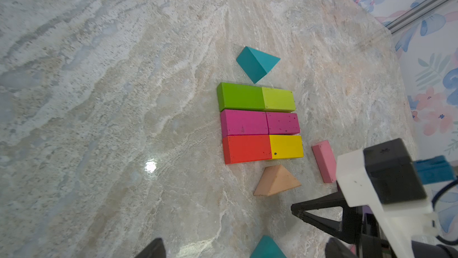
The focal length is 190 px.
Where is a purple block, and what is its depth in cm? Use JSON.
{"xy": [283, 123], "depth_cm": 26.2}
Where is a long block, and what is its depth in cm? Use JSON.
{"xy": [246, 148], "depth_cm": 22.1}
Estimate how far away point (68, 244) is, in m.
0.138
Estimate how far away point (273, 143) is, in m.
0.244
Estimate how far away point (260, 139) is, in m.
0.235
